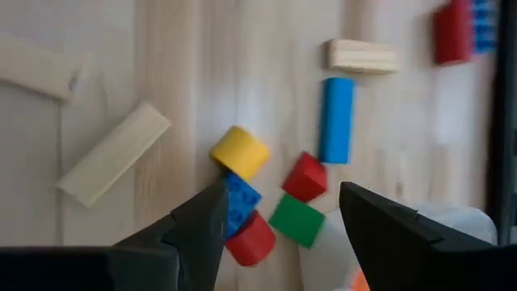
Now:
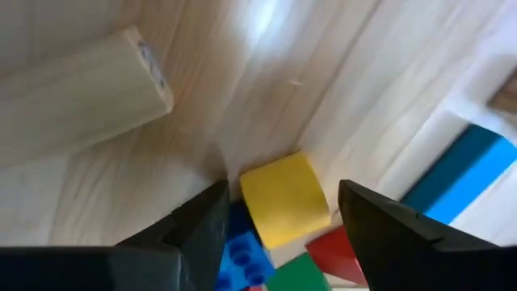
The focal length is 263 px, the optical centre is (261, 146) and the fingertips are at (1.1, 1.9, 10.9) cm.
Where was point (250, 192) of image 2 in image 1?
[222, 155]
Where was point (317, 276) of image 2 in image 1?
[308, 209]
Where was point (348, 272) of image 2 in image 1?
[316, 192]
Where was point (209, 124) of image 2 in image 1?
[191, 120]
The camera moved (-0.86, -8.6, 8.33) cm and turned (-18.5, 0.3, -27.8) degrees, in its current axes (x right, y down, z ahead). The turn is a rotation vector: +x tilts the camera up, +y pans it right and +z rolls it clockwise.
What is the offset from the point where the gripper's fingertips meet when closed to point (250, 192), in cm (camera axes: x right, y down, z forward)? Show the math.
Same point in image 1: (222, 155)
Lens distortion: small
With the camera's turn undone = (222, 155) rotated by (18.5, -0.3, 27.8) degrees = (240, 50)
Parallax in y = 50 − 192 = -142 px
Pixels from centre = 50 − 146 = -96 px
Depth = (focal length × move down − pixels from centre × move ahead) ÷ parallax = (263 × (-8.6) − (-96) × 8.33) ÷ (-142) = (-2261.8 − (-799.68)) ÷ (-142) = -1462.12 ÷ (-142) = 10.3 cm
Right of the camera = (x − centre x) × depth ÷ focal length = (250 − 261) × 10.3 ÷ 263 = -0.4 cm
Down from the camera = (y − centre y) × depth ÷ focal length = (192 − 146) × 10.3 ÷ 263 = 1.8 cm
Offset = (right, down, depth) − fingertips = (-0.4, 1.8, 10.3) − (1.1, 1.9, 10.9) = (-1.5, -0.1, -0.6) cm
Would closing now pinch that exact spot? yes
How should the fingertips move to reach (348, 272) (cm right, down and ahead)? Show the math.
Same point in image 1: (316, 192)
Lens distortion: small
With the camera's turn undone = (316, 192) rotated by (18.5, -0.3, 27.8) degrees = (306, 129)
Parallax in y = 129 − 272 = -143 px
Pixels from centre = 129 − 146 = -17 px
Depth = (focal length × move down − pixels from centre × move ahead) ÷ parallax = (263 × (-8.6) − (-17) × 8.33) ÷ (-143) = (-2261.8 − (-141.61)) ÷ (-143) = -2120.19 ÷ (-143) = 14.8 cm
Right of the camera = (x − centre x) × depth ÷ focal length = (348 − 261) × 14.8 ÷ 263 = 4.9 cm
Down from the camera = (y − centre y) × depth ÷ focal length = (272 − 146) × 14.8 ÷ 263 = 7.1 cm
Offset = (right, down, depth) − fingertips = (4.9, 7.1, 14.8) − (1.1, 1.9, 10.9) = (3.8, 5.2, 3.9) cm
Would closing now pinch that exact spot? no
